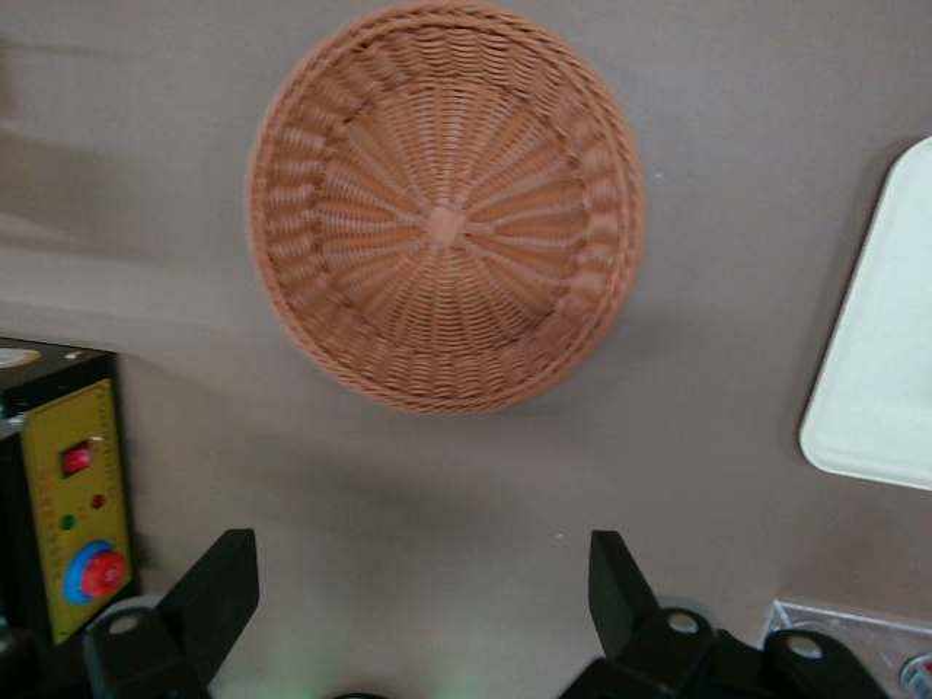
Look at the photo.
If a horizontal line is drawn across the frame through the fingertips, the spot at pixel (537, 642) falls below it.
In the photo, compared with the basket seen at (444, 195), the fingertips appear lower.
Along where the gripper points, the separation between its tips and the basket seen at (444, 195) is 31 cm.
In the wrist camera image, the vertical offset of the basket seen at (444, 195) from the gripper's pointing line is 13 cm up.
